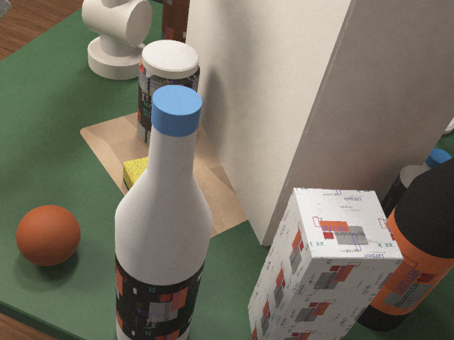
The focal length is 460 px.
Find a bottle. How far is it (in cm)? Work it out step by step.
Position in the image: (162, 227)
Endpoints: (115, 212), (211, 212)
Apparent size = 211 − 115 = 96 px
Real size ≈ 7.2 cm
Distance = focal length × real size ÷ apparent size = 460 × 7.2 ÷ 96 = 34.5 cm
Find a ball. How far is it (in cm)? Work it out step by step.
Position in the image: (48, 235)
Endpoints: (26, 214), (69, 256)
Apparent size = √((69 − 26)² + (256 − 214)²) = 60 px
Real size ≈ 6.4 cm
Distance = focal length × real size ÷ apparent size = 460 × 6.4 ÷ 60 = 49.1 cm
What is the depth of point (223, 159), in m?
0.668
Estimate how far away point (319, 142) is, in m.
0.469
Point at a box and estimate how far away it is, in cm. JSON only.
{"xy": [323, 265], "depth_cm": 34.3}
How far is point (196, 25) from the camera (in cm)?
69.1
